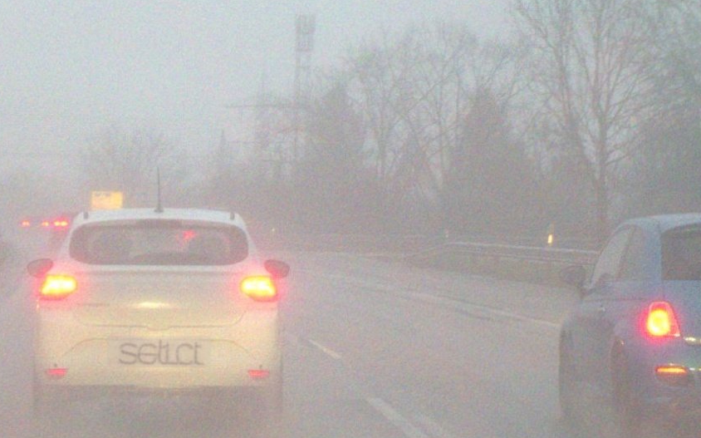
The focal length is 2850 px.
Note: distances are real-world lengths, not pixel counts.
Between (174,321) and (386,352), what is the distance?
1363 millimetres

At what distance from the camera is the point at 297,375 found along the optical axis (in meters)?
18.2

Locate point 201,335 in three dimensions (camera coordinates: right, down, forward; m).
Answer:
(-0.95, 0.74, 18.10)

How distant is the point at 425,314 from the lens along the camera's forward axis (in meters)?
18.3

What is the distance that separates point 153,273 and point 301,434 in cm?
139

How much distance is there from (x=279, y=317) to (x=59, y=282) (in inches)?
56.4

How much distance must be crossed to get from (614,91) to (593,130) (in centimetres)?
28

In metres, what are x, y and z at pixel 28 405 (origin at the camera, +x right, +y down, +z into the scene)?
(-2.05, 1.18, 18.06)

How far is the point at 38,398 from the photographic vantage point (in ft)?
59.2

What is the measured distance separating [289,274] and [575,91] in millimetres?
2228

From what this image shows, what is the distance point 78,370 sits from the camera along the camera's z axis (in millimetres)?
18092

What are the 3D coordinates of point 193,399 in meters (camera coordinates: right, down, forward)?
(-1.00, 1.14, 18.09)

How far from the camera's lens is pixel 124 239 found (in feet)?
59.5

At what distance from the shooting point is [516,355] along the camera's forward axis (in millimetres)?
17446

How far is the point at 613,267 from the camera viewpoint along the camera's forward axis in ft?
57.7

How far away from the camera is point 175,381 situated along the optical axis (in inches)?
712

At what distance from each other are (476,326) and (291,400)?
141 cm

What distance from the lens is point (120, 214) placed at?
18.3 m
